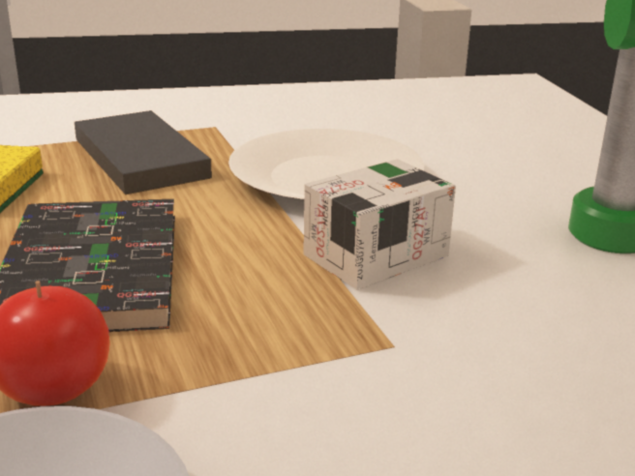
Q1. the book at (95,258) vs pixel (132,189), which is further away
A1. Pixel (132,189) sits farther back.

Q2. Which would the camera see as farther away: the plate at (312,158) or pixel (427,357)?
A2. The plate at (312,158) is more distant.

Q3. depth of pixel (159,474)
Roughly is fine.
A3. The camera is 42 cm from pixel (159,474).

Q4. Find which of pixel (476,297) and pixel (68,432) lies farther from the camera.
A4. Pixel (476,297) is the farther one.

